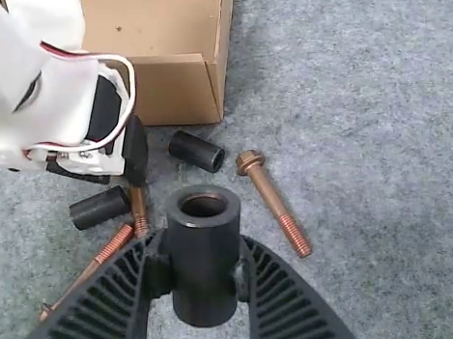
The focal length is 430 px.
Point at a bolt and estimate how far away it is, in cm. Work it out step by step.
Location: (250, 160)
Edge pixels: (244, 152), (296, 253)
Size in the image = √((296 - 244)² + (253 - 152)²) = 114 px
Real size ≈ 7.1 cm
Distance from the camera = focal length · real size / size in the image = 430 · 7.1 / 114 = 26.8 cm
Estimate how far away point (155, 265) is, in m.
0.12
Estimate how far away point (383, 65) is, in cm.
31.7
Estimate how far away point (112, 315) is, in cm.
9.5
